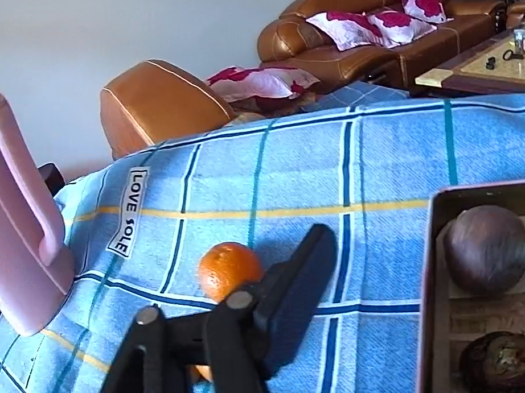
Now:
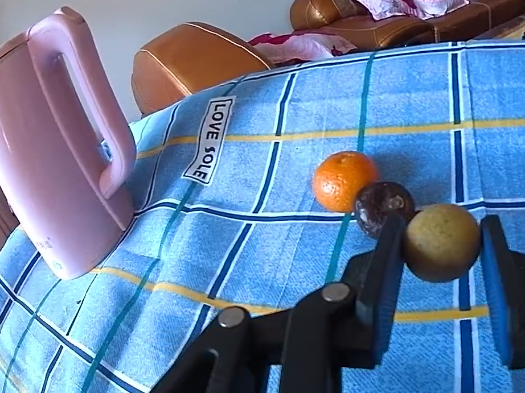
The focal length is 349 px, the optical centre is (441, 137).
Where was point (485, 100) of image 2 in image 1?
[377, 179]
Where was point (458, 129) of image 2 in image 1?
[347, 212]
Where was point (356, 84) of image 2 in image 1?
[250, 160]
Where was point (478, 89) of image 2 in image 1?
[370, 166]
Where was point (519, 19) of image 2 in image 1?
[489, 42]
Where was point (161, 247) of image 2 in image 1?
[90, 318]
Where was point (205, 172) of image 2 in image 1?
[126, 244]
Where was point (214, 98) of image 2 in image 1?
[133, 168]
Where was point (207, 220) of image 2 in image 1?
[123, 297]
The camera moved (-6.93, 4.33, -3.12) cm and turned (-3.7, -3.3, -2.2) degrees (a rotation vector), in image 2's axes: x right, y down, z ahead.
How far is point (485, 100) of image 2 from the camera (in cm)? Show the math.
In image 1: (377, 179)
Lens distortion: small
Without the rotation = (377, 179) rotated by (3.7, 3.3, 2.2) degrees = (397, 154)
Disparity in x = 397 - 485 = -88 px
Pixels from centre = 397 - 441 = -44 px
Depth = (focal length * move right - pixels from centre * move ahead) / disparity = (349 * (-6.93) - (-44) * (-3.12)) / (-88) = (-2418.57 - 137.28) / (-88) = -2555.85 / (-88) = 29.0 cm
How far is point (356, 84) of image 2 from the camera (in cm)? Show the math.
In image 1: (250, 160)
Lens distortion: too large to triangulate
Depth by eye ≈ 30.3 cm
